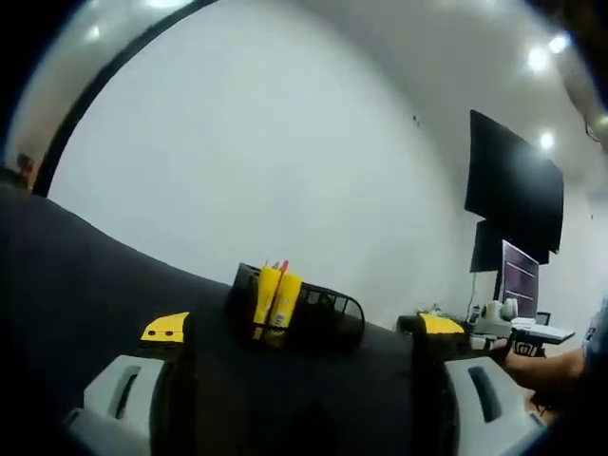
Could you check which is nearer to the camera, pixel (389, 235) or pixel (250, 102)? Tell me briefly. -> Pixel (389, 235) and pixel (250, 102) differ in depth, and the closer of them is pixel (250, 102).
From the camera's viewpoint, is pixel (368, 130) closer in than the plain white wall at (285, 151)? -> Nope
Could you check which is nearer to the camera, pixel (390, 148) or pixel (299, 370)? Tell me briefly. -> Pixel (390, 148) and pixel (299, 370) differ in depth, and the closer of them is pixel (299, 370).
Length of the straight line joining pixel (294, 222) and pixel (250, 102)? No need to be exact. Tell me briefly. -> The real-world distance between pixel (294, 222) and pixel (250, 102) is approximately 485 millimeters.
